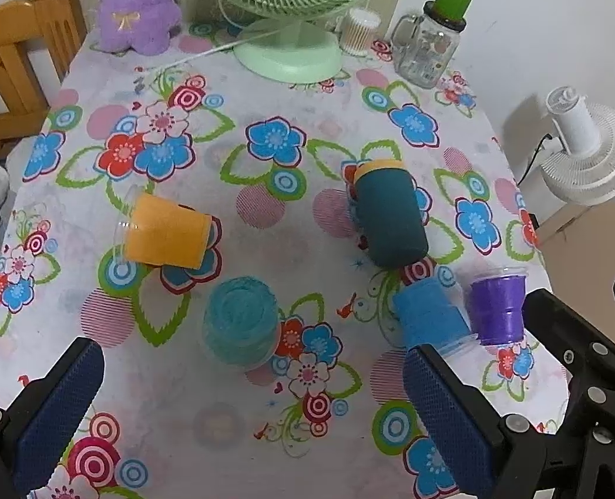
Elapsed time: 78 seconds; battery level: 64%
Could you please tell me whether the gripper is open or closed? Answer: The gripper is open.
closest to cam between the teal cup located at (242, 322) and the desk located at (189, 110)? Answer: the teal cup
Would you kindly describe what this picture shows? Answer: Several colorful cups are spread out on a table with a floral cover, with fans in the background and dark gripper fingers at the edges.
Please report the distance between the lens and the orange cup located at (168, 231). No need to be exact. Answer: 30 cm
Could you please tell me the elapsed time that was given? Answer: The elapsed time is 78 seconds.
